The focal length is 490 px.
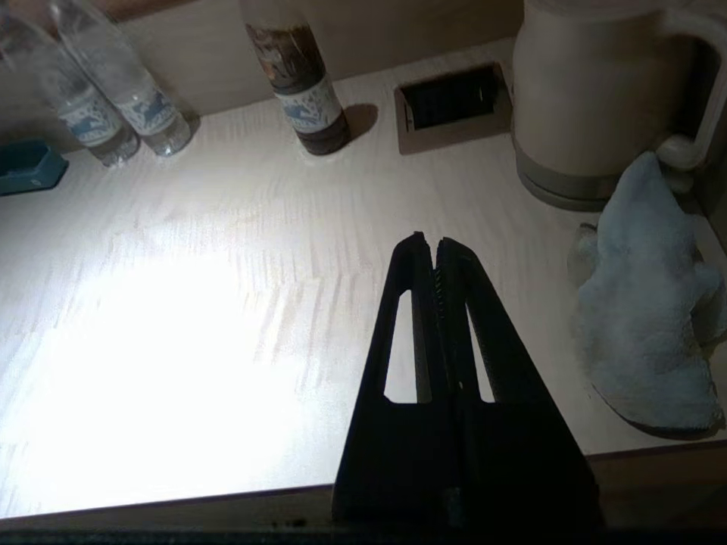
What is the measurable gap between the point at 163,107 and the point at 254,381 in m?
0.410

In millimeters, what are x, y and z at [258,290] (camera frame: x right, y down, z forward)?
(-109, 19, 520)

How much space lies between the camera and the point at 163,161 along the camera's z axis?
2.295ft

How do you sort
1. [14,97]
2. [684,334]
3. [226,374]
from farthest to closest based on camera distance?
[14,97] > [226,374] > [684,334]

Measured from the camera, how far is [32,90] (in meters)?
0.693

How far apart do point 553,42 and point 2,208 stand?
0.789 metres

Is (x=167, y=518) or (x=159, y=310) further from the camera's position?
(x=159, y=310)

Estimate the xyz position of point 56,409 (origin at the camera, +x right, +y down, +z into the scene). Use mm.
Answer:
(-309, 139, 512)

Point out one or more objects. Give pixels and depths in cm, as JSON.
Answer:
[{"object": "kettle", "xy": [594, 99], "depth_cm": 35.4}]

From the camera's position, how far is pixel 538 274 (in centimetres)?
43.0

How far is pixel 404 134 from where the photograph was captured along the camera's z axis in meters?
0.582

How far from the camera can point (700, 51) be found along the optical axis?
1.101 ft

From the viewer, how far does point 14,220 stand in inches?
28.67

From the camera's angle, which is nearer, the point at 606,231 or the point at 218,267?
the point at 606,231

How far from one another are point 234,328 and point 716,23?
0.458 m

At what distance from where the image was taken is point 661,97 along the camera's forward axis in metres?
0.346

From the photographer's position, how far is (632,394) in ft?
1.076

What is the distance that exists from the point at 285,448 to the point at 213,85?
50.8cm
